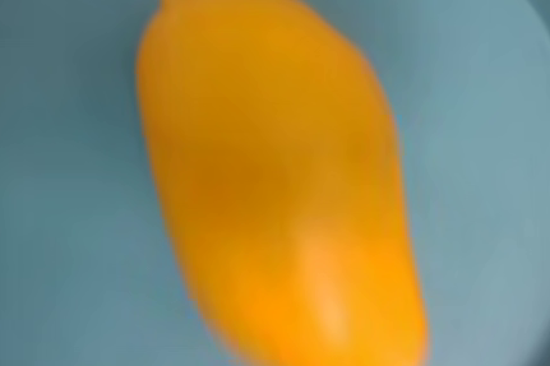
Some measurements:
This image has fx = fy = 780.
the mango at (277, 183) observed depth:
7.2 in
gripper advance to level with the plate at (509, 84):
5.2 in
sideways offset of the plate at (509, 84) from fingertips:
right: 2.9 in
